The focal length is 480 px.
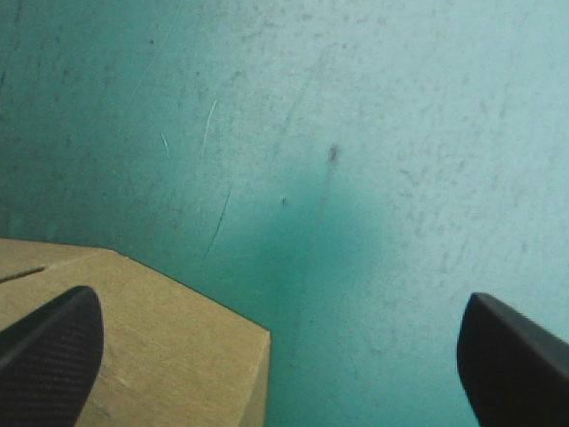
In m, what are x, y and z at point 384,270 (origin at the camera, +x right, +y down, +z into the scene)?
(0.055, 0.031, 0.265)

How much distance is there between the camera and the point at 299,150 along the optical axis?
26.3 cm

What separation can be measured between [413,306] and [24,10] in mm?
273

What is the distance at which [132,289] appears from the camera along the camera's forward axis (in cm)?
23.4

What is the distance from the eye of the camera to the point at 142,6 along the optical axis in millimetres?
263

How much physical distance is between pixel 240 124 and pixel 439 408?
0.621ft

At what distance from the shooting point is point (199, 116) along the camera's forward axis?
266 millimetres

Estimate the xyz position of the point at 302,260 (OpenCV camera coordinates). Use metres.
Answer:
(0.010, 0.026, 0.268)

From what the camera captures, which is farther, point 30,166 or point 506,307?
point 30,166

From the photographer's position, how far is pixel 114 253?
0.27 metres

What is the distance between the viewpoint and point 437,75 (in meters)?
0.26

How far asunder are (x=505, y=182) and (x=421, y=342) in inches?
3.82

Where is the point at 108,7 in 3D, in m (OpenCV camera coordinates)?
(-0.098, -0.115, 0.264)

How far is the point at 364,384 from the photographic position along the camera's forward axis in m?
0.27

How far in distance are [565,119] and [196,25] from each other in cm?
20.2

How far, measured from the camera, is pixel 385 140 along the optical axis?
10.22 inches

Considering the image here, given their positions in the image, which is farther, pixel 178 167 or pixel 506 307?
pixel 178 167

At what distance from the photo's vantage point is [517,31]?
251 millimetres

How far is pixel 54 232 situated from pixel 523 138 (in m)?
0.26

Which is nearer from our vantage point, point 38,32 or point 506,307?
point 506,307

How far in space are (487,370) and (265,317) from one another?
0.17 m
